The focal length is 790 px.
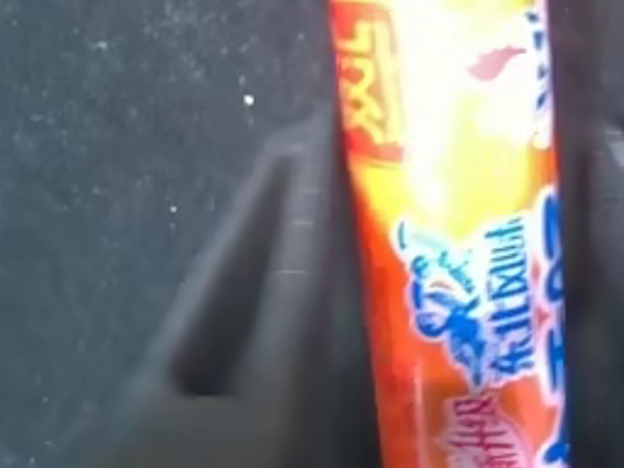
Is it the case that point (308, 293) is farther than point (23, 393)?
No

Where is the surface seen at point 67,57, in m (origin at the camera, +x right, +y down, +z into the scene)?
(-0.035, -0.026, 0.118)

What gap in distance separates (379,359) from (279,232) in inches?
0.99

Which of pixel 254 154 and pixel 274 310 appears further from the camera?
pixel 254 154

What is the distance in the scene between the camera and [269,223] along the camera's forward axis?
101 millimetres

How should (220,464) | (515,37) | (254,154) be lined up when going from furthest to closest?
(254,154)
(515,37)
(220,464)

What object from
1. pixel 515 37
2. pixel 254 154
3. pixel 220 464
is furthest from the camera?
pixel 254 154

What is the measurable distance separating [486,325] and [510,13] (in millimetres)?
40

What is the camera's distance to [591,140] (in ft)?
0.39

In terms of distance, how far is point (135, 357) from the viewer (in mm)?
131

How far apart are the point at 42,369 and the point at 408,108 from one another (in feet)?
0.24

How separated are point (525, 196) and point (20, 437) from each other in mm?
90

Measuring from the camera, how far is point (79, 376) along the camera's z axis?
13.2 centimetres

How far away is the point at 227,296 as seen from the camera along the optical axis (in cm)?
9.3

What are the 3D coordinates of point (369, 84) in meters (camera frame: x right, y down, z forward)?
(0.007, -0.019, 0.098)

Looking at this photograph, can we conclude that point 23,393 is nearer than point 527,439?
No

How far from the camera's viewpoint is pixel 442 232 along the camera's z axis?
0.10 meters

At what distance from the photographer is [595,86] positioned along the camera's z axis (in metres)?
0.12

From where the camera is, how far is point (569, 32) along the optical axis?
0.11 m

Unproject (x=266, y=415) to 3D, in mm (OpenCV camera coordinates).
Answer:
(-4, 17, 78)

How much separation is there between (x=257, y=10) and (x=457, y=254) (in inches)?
1.83

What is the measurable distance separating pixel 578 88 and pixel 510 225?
0.03 m

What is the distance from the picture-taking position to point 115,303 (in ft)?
0.42
